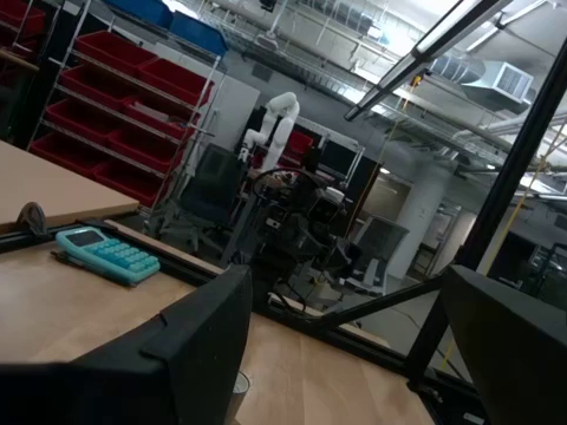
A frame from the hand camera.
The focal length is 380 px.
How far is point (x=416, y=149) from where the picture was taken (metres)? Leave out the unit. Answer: 5.324
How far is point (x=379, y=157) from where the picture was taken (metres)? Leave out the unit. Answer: 5.238
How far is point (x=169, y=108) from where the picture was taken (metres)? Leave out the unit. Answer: 3.372
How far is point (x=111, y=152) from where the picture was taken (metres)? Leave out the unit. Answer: 3.241
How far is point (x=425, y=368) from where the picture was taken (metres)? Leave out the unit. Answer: 0.754
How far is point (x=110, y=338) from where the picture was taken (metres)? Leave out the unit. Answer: 0.490
